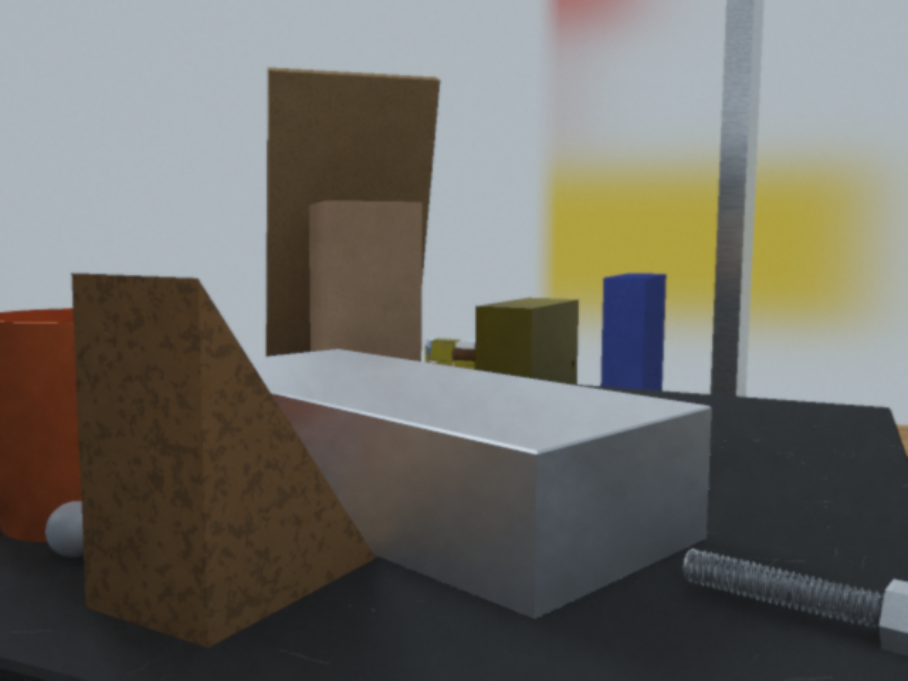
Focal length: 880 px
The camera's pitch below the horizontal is 7°.
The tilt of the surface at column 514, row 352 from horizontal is 90°.
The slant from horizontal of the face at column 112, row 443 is 90°.
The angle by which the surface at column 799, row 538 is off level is 0°.
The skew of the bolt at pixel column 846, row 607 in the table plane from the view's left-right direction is 38°.
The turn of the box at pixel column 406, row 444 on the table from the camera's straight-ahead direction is 45°.
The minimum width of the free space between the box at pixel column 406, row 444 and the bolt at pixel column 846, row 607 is 2 centimeters.
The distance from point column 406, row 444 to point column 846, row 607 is 15 centimeters.
